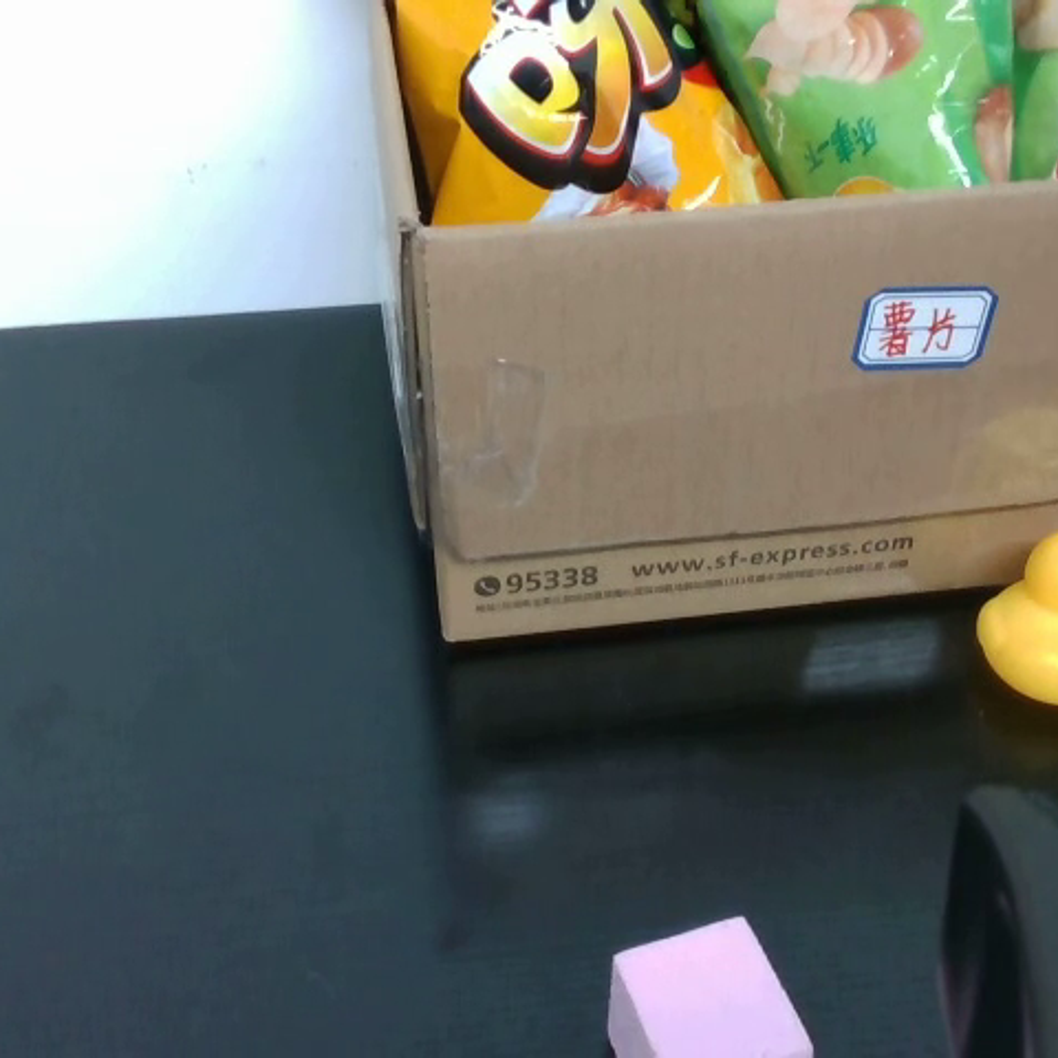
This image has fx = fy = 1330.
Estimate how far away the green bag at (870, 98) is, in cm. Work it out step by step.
Actual size ≈ 9.2 cm
Endpoints: (735, 98), (1010, 98)
Size in the image = 1010 - 735 = 275 px
Depth = focal length · actual size / size in the image = 1330 · 9.2 / 275 = 44.5 cm
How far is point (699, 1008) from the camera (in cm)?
29.7
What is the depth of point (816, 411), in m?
0.39
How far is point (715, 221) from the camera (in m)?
0.34
